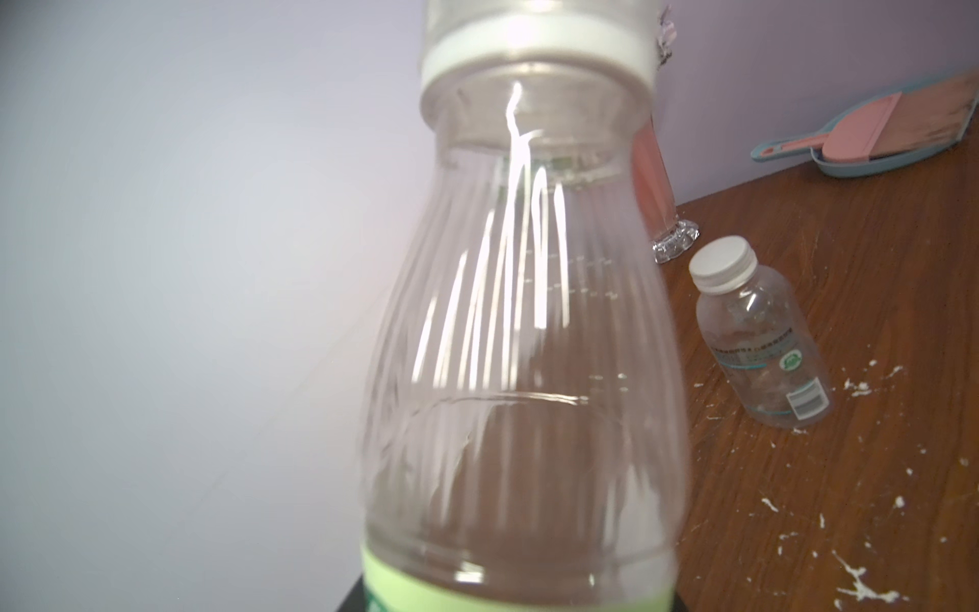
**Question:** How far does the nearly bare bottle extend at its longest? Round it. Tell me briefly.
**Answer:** Roughly 17 centimetres at its longest.

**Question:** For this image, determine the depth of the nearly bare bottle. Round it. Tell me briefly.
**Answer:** Maybe 26 centimetres.

